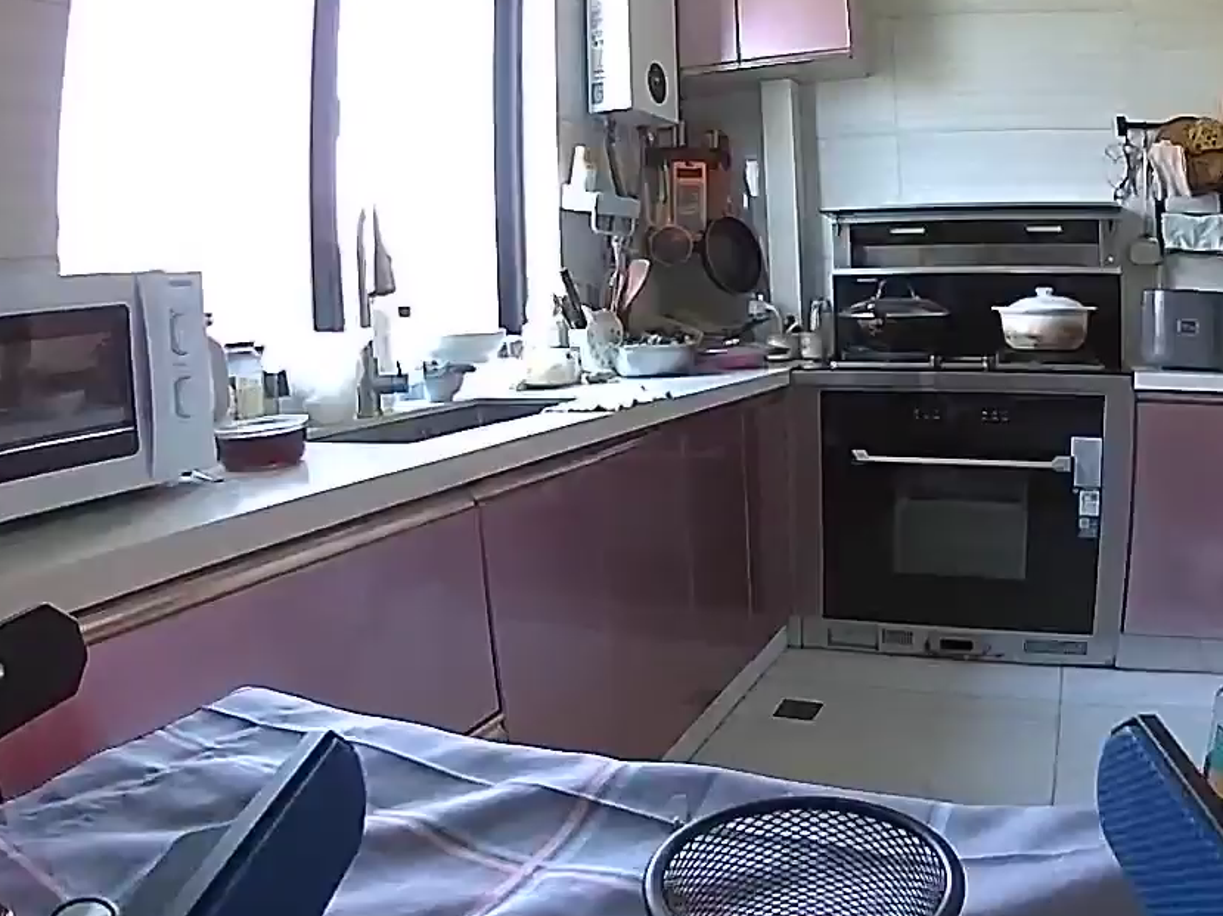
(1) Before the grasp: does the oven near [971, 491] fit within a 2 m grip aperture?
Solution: Yes.
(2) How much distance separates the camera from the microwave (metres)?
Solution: 0.72 m.
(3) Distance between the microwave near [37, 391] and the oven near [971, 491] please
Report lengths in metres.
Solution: 2.05 m.
